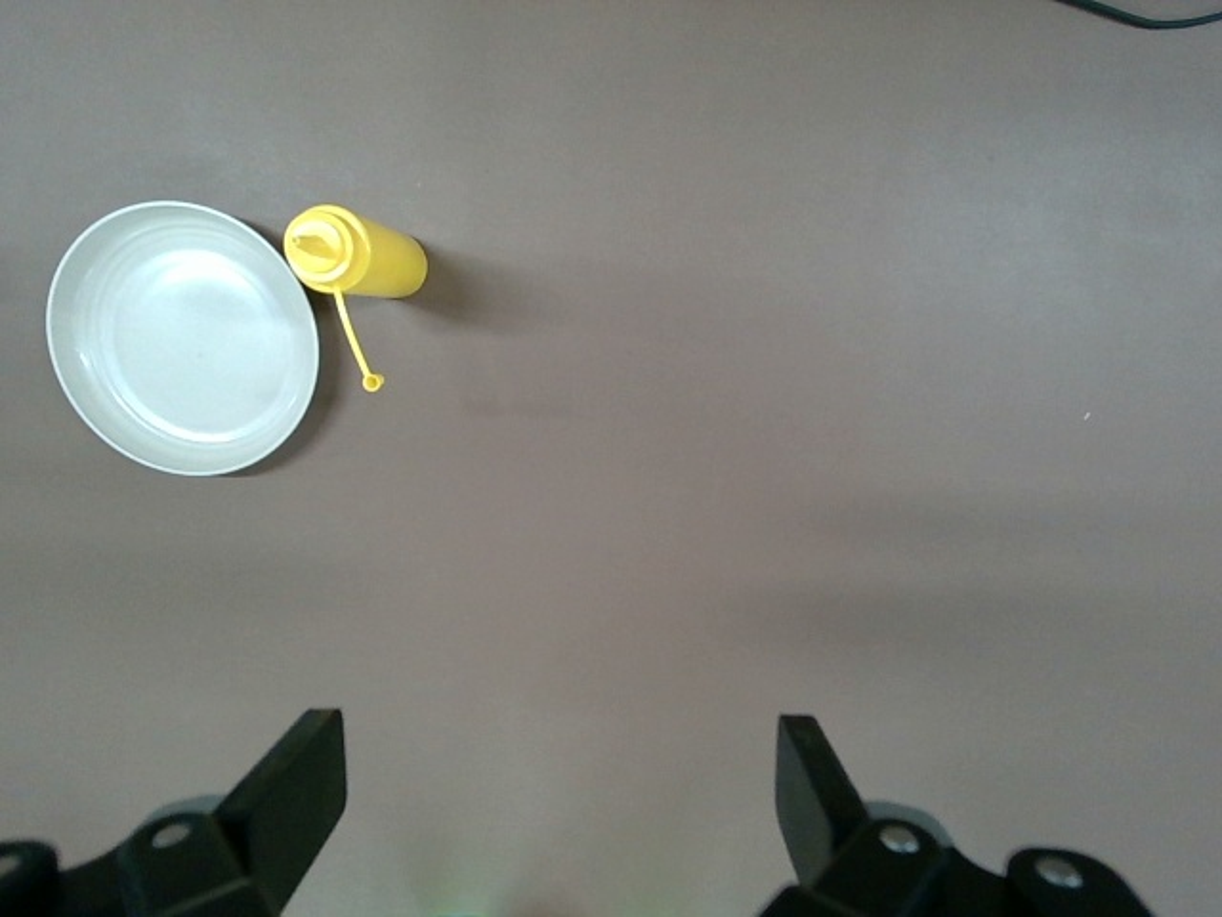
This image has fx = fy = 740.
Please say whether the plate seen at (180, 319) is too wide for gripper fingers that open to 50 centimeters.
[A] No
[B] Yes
A
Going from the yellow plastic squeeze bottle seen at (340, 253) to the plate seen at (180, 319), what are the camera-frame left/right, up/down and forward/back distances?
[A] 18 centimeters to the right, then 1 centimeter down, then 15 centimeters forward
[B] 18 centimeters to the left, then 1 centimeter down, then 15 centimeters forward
B
